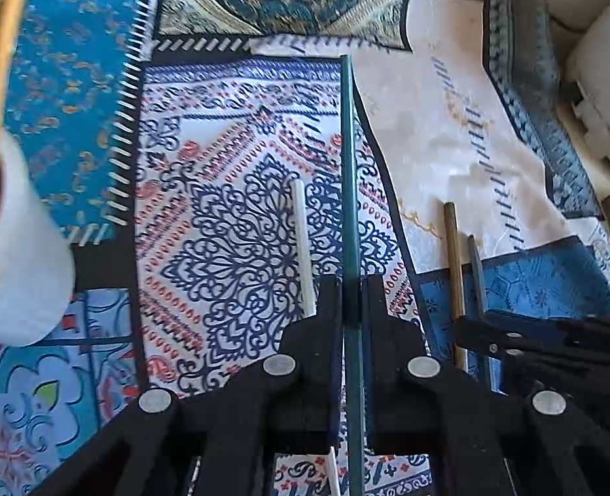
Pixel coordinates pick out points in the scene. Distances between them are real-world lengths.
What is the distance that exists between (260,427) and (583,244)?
0.325 metres

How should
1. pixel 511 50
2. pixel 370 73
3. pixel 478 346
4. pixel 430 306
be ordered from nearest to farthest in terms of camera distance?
pixel 478 346, pixel 430 306, pixel 370 73, pixel 511 50

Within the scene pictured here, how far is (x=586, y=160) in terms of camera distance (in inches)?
13.98

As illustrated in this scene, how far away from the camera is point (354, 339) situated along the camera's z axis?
128 mm

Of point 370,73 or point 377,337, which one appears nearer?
point 377,337

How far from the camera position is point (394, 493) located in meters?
0.203

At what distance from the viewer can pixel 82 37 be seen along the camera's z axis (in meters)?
0.273

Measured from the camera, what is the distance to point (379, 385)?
0.266ft

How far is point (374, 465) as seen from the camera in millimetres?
207

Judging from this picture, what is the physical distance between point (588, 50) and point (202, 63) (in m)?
0.419

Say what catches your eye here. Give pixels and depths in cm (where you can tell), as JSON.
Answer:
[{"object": "patterned cloth", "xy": [236, 132], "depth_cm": 26.8}, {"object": "green chopstick", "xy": [351, 158]}, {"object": "white chopstick", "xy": [303, 243], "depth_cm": 24.8}]

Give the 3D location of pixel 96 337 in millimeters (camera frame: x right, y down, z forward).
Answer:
(-118, 54, 203)

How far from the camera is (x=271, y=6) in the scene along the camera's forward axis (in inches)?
12.79

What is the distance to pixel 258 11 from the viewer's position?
323mm

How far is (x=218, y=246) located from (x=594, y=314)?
0.300 meters

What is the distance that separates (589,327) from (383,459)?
13.8cm

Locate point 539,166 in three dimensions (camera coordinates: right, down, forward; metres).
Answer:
(0.212, -0.069, 0.315)

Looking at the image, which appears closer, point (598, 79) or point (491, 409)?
point (491, 409)
